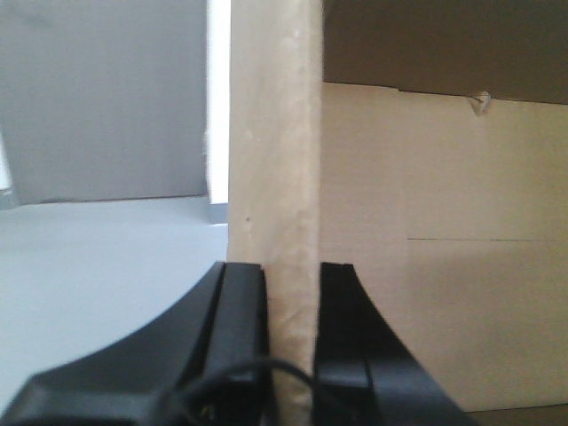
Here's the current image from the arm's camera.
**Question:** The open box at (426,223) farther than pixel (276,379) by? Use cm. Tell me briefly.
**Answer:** by 27.9 cm

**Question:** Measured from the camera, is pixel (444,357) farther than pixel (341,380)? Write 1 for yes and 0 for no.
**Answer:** 1

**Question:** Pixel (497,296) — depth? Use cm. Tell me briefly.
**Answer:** 34.8 cm.

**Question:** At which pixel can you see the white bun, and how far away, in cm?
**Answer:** This image doesn't seem to have a white bun in it.

